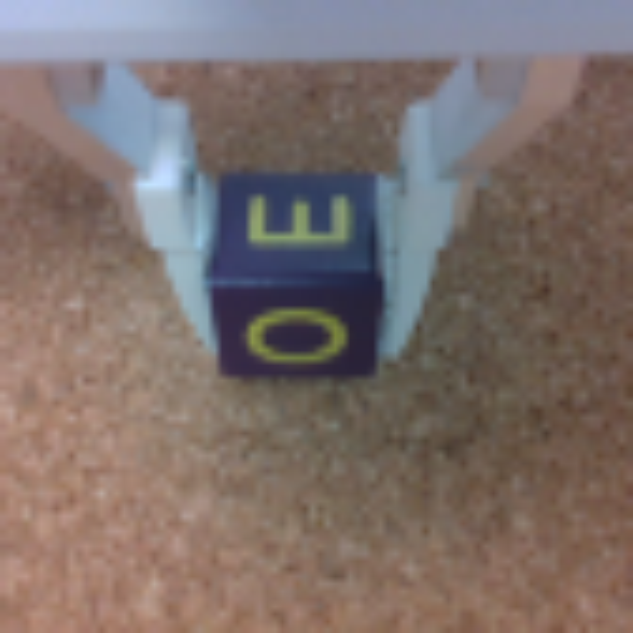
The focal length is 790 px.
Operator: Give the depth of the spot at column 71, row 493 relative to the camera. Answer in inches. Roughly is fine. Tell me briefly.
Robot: About 8 in from the camera.
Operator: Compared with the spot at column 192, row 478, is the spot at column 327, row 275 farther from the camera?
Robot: No
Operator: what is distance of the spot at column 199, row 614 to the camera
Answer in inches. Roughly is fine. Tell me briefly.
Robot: It's roughly 7 in from the lens.
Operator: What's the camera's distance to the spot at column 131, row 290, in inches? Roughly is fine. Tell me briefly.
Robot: 9 in or so.
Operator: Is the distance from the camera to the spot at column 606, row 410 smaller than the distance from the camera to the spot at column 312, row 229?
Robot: No
